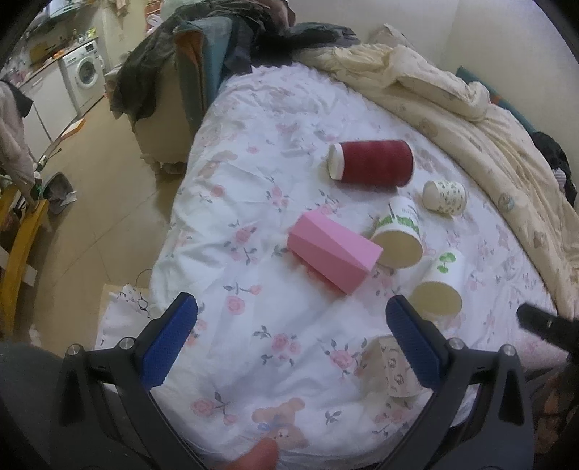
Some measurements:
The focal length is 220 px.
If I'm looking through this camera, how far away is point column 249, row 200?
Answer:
277 millimeters.
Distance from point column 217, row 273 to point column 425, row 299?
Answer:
255 millimeters.
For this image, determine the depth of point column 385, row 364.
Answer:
204 millimeters.
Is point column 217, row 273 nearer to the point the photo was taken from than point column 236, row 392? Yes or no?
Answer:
No.
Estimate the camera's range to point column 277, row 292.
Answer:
237 millimeters.
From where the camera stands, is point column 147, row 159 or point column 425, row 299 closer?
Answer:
Point column 425, row 299.
